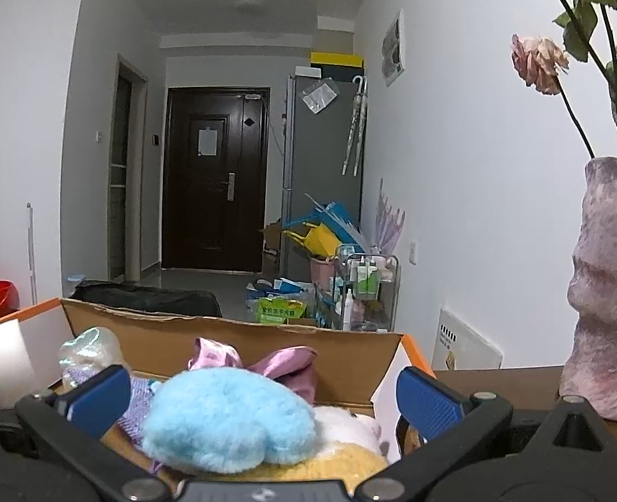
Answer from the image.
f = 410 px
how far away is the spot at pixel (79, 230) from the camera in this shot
262.1 cm
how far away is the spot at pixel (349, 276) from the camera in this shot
191.1 cm
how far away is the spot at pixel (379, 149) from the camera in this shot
242.1 cm
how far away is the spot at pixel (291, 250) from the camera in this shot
287.1 cm
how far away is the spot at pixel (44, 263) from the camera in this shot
234.8 cm
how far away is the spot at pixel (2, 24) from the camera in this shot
205.8 cm
